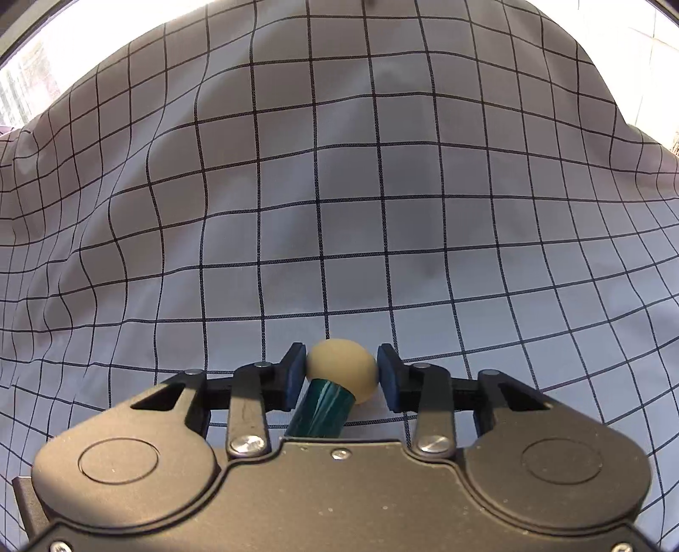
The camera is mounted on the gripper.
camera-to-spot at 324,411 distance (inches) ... 4.3
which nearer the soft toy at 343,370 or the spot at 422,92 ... soft toy at 343,370
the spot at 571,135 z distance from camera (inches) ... 8.3
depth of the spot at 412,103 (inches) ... 7.5
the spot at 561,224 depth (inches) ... 8.1
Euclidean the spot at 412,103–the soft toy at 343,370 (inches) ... 7.0
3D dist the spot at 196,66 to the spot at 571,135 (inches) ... 12.9
